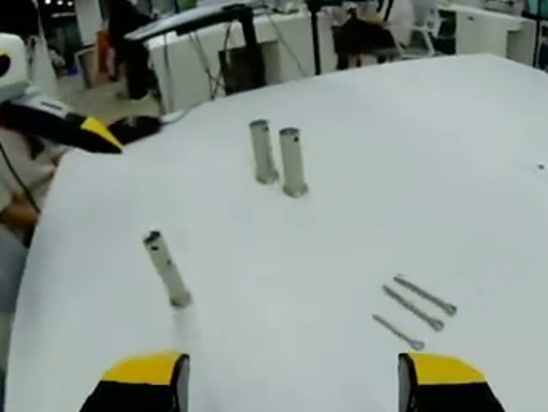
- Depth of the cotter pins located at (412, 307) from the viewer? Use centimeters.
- The camera is 20.7 centimeters from the cotter pins located at (412, 307).
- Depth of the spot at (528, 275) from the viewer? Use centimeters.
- Depth: 20.4 centimeters.
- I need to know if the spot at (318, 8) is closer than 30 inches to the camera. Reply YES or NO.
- NO
